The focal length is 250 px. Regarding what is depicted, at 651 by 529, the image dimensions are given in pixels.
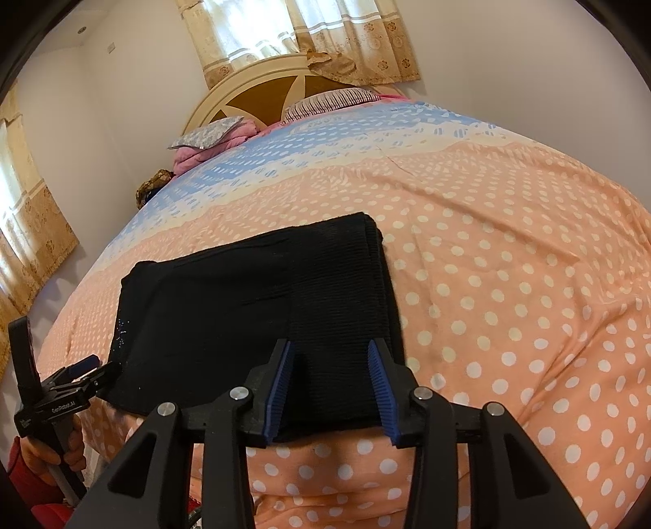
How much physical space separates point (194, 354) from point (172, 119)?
2.245 m

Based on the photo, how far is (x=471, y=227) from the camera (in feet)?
0.593

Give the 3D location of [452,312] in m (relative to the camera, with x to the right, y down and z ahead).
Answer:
(0.081, 0.020, 0.148)

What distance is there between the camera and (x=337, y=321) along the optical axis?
0.142 meters

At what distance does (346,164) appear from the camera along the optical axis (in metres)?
0.417

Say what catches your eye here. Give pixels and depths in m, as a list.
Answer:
- broad ribbed waistband panel (337, 285): 0.158 m

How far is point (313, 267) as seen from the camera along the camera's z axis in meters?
0.168

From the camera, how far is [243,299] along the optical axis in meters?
0.171

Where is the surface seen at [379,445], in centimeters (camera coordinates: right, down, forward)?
(2.9, 9.1, 11.7)

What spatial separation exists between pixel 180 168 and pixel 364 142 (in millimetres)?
1368

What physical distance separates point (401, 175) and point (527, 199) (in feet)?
0.519

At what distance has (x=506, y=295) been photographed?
5.51 inches

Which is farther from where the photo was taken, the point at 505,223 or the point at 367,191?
the point at 367,191

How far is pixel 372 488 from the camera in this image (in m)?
0.104

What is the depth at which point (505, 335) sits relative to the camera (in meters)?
0.125

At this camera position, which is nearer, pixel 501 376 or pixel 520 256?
pixel 501 376

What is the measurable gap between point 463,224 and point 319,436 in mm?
193

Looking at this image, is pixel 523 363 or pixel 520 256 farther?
pixel 520 256
